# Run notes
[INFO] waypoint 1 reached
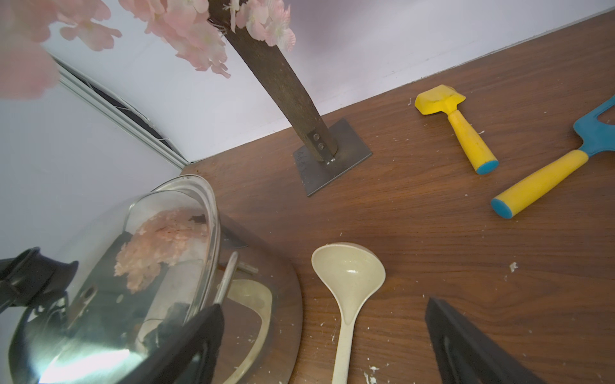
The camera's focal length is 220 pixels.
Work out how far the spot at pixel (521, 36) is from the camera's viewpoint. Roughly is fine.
37 centimeters
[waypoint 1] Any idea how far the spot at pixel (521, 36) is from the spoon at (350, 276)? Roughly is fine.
48 centimeters
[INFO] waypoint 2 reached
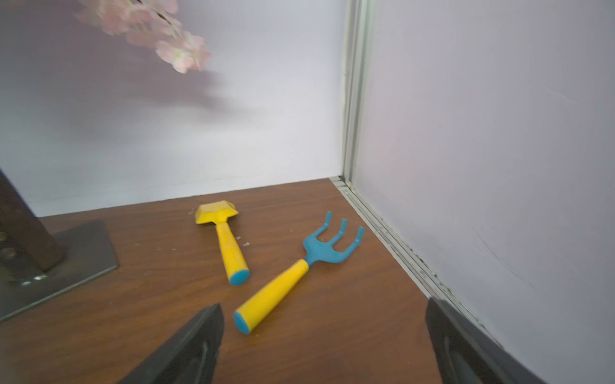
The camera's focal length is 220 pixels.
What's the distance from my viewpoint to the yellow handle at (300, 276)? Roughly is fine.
29 centimeters
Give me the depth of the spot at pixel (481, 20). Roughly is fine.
24 centimeters
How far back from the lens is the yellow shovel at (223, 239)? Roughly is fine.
33 centimeters
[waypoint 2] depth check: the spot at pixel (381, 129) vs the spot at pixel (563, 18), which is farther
the spot at pixel (381, 129)
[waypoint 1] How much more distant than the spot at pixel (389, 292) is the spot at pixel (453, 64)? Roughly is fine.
15 centimeters
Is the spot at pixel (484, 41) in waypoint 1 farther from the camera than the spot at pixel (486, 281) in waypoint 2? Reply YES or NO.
YES
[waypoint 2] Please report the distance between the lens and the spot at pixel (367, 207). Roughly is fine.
48 centimeters
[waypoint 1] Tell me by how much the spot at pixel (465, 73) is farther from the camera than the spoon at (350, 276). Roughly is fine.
11 centimeters
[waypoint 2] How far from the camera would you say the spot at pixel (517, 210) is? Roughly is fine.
23 centimeters
